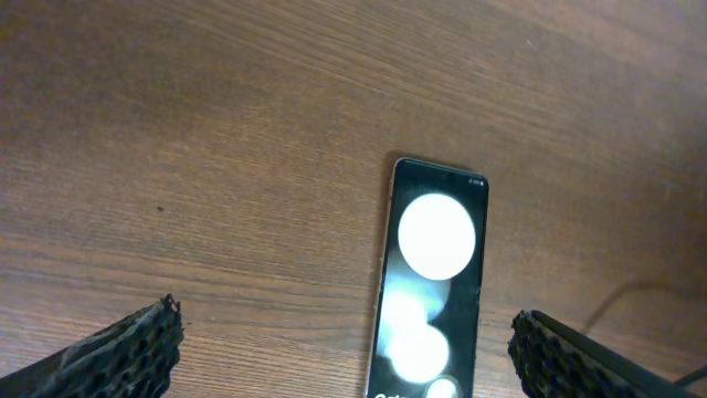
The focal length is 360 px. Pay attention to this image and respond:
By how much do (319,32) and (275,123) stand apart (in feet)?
0.240

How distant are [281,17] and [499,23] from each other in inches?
6.87

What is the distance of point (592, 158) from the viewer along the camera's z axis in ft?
0.958

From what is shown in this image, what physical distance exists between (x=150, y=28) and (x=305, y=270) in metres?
0.174

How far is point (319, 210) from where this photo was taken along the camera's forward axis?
0.226 meters

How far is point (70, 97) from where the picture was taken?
19.9 centimetres

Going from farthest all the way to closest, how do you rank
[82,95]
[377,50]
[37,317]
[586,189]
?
1. [586,189]
2. [377,50]
3. [82,95]
4. [37,317]

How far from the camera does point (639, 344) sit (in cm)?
27.6

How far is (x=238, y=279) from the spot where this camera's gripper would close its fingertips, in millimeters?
131

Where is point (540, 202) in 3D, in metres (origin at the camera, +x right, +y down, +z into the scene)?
(0.142, 0.002, 0.271)

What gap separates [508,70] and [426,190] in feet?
0.425

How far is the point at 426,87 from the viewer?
260mm

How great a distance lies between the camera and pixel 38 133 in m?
0.192

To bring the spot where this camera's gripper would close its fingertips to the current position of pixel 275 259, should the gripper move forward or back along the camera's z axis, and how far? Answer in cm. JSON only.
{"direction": "forward", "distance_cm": 11.9}

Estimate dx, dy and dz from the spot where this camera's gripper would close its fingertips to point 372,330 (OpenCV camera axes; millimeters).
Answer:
(13, 47, 128)

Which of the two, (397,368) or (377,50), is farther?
(377,50)

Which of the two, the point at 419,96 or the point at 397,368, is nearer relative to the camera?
the point at 397,368

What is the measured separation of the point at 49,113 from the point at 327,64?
163 millimetres

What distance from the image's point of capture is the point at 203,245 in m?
0.205

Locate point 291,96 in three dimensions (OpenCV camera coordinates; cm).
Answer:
(-4.1, -6.7, 23.2)

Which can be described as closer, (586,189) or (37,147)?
(37,147)

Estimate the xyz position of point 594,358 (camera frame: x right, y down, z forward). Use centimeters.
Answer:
(4.7, 3.1, 6.9)

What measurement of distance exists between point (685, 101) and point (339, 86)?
332mm

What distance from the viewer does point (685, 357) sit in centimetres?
28.6

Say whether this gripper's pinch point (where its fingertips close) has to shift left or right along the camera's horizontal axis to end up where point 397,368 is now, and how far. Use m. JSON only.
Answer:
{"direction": "right", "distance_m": 0.027}

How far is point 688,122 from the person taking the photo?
12.96 inches

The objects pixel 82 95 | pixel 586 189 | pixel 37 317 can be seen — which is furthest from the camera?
pixel 586 189
